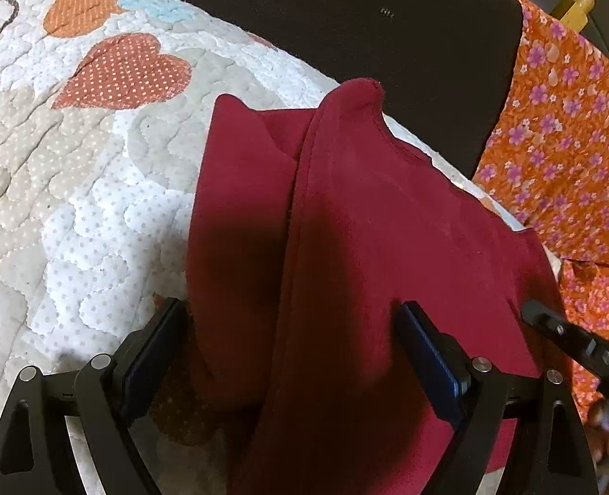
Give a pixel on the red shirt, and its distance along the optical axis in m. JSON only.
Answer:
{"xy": [371, 224], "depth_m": 0.137}

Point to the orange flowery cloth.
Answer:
(578, 148)

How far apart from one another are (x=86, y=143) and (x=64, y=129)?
0.067ft

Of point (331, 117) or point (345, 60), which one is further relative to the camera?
point (345, 60)

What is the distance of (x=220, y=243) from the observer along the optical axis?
0.12m

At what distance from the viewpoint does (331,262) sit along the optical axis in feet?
0.39

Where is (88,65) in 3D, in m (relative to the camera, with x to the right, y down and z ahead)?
(-0.151, -0.127, 0.132)

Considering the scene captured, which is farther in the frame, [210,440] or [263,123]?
[263,123]

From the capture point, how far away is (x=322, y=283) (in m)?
0.11

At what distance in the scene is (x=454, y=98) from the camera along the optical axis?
30.7cm

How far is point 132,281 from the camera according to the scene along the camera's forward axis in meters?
0.11

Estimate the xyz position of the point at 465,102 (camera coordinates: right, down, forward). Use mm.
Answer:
(215, -186, 308)

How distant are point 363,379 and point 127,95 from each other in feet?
0.68

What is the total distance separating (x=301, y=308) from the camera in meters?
0.11

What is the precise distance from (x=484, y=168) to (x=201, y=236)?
43.7cm

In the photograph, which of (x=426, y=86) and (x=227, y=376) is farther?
(x=426, y=86)

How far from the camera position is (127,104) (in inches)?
5.65

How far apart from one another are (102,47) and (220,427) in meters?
0.26

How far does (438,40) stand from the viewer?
253mm
